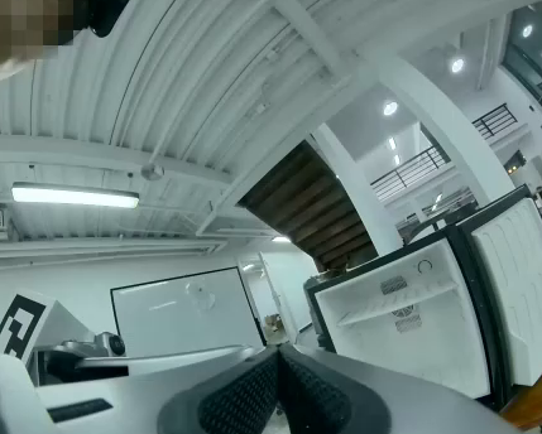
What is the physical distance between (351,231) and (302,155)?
146.0 cm

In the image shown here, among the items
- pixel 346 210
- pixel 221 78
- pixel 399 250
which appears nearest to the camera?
pixel 399 250

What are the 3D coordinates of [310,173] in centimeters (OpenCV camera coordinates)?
(51.0, -58.1, 250.1)

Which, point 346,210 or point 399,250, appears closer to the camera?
point 399,250

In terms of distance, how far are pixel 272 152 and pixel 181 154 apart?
963 millimetres

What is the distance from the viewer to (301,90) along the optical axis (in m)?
1.773

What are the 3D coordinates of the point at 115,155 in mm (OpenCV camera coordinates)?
(-1359, -588, 1436)

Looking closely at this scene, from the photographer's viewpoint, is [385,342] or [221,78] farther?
[221,78]

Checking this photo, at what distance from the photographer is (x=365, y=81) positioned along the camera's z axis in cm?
149.9

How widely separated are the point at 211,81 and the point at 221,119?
397mm

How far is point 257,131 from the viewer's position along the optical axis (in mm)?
2056

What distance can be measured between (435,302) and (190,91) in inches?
69.82

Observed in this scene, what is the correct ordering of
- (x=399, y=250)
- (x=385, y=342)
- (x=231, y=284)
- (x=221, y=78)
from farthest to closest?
(x=231, y=284), (x=221, y=78), (x=385, y=342), (x=399, y=250)

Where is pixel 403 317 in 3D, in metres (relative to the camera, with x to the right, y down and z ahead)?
(0.449, 0.323, 0.501)

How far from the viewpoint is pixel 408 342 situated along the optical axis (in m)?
0.468

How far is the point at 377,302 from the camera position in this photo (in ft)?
1.854

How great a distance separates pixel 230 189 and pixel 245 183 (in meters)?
0.207

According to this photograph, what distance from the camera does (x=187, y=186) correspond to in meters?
2.393

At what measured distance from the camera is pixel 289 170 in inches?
98.45

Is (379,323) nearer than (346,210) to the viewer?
Yes

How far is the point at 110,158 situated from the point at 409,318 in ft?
7.335

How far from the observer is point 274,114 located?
1923 millimetres

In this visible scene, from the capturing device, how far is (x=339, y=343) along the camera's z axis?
47.3 cm
